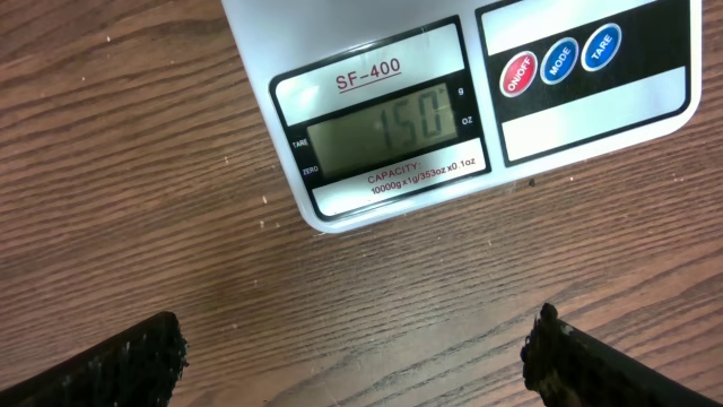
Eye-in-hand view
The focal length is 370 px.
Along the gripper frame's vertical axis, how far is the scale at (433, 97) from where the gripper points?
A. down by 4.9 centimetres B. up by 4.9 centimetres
B
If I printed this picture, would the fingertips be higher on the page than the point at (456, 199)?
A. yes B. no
B
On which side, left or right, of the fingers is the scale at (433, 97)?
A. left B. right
B
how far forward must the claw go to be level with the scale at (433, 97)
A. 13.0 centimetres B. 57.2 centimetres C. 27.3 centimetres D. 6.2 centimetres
D
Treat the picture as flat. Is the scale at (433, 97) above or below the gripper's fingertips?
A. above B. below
A
